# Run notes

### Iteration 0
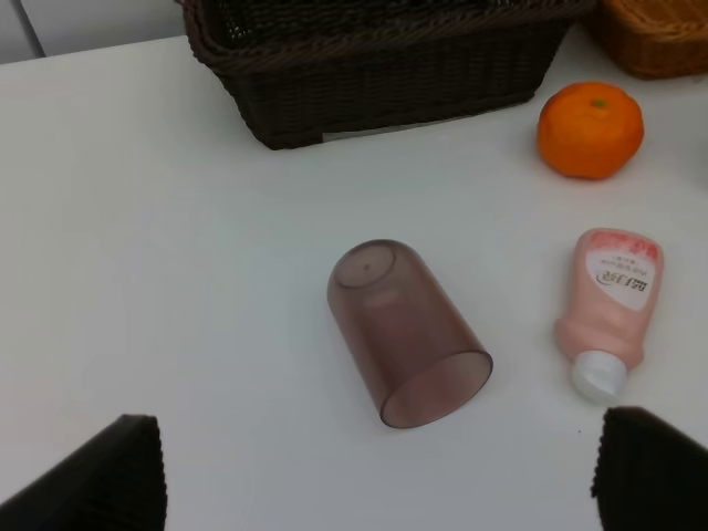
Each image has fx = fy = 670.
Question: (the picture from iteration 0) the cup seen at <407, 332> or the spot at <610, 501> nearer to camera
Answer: It looks like the spot at <610, 501> is nearer.


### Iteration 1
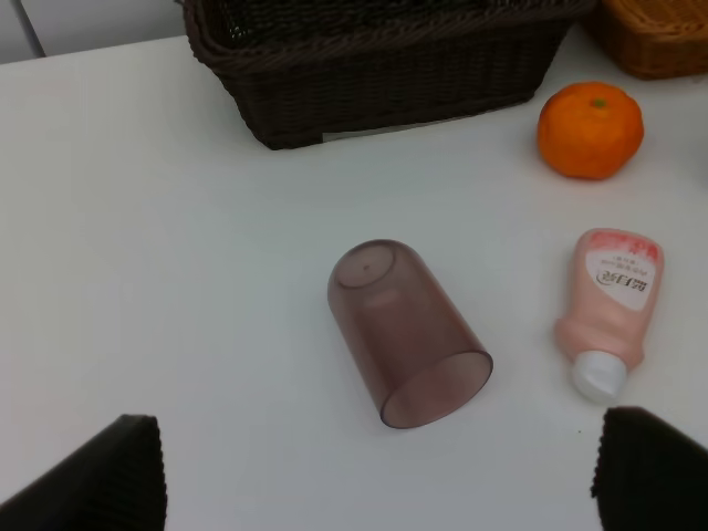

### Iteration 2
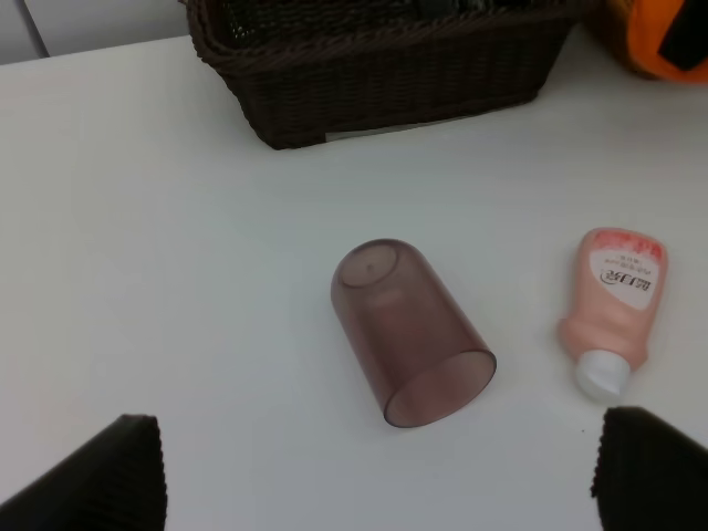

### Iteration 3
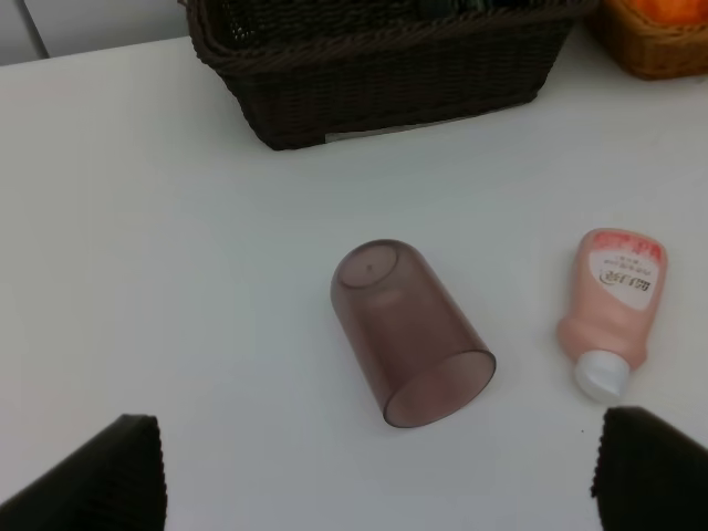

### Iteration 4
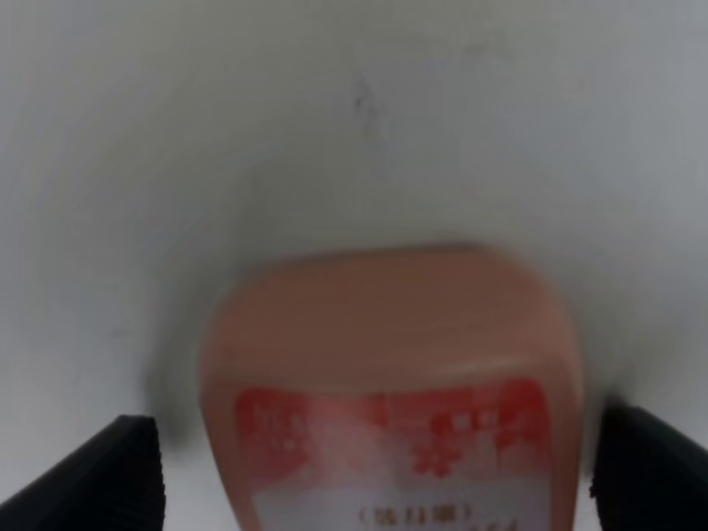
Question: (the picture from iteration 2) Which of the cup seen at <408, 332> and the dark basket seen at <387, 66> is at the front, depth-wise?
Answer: Should be the cup.

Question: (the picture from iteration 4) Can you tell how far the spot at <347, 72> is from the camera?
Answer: I'd estimate 10.3 cm.

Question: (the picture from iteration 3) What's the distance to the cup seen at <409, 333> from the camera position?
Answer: It's about 33.2 cm away.

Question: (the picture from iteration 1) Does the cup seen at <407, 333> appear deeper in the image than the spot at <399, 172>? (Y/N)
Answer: N

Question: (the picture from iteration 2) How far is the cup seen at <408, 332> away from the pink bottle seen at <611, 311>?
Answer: My estimate is 11.5 cm.

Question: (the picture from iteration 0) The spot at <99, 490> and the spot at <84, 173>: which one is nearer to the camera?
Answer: Looks like the spot at <99, 490>.

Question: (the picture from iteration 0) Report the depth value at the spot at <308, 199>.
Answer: Approximately 47.0 cm.

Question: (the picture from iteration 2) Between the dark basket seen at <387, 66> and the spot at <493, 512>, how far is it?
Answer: Best guess: 28.6 cm.

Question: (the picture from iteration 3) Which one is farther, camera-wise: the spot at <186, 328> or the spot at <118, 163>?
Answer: The spot at <118, 163>, I'd say.

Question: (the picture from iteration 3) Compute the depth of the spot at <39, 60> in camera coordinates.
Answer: It's 59.6 cm away.

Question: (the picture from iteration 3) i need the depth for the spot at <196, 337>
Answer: I'd say 39.9 cm.

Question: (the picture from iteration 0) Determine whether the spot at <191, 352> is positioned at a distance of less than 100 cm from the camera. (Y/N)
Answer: Y

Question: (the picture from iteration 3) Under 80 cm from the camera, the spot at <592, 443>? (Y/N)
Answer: Y

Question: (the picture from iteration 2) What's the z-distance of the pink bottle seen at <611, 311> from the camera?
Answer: I'd estimate 36.2 cm.

